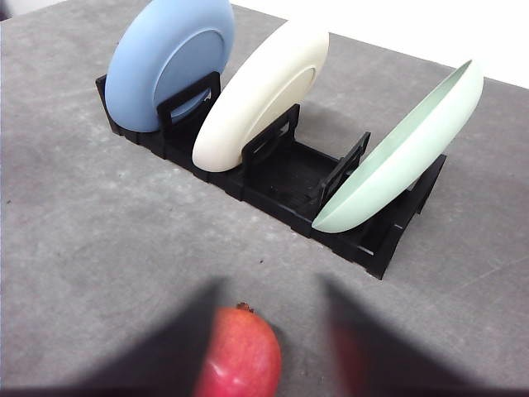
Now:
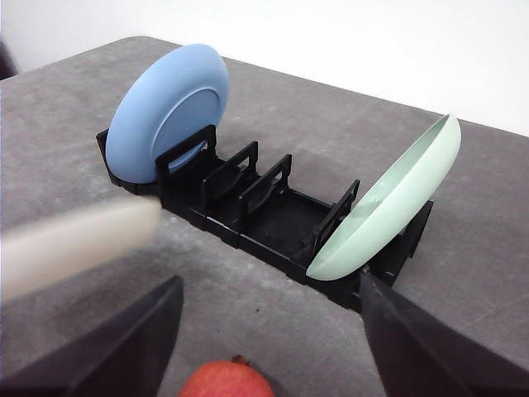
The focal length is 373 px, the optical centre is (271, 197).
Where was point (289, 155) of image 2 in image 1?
[297, 106]
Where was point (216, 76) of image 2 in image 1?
[221, 16]
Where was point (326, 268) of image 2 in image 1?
[332, 220]
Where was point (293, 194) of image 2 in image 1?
[299, 147]
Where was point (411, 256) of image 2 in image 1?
[418, 212]
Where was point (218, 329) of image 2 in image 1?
[222, 279]
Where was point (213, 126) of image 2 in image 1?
[218, 74]
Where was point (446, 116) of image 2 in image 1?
[468, 62]
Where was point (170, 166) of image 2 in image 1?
[173, 115]
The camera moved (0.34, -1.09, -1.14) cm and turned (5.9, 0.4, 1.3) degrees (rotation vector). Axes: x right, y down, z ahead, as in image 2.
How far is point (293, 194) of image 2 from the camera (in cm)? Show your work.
Match in image 1: (299, 147)
Lens distortion: small
Without the rotation = (299, 147) rotated by (-5.9, -0.4, -1.3) degrees = (295, 185)
Parallax in y = 185 - 194 = -9 px, too small to triangulate
Estimated depth ≈ 49.2 cm
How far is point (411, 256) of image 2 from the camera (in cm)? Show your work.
Match in image 1: (418, 212)
Lens distortion: small
Without the rotation = (418, 212) rotated by (-5.9, -0.4, -1.3) degrees = (417, 247)
Parallax in y = 247 - 256 = -9 px, too small to triangulate
Estimated depth ≈ 43.3 cm
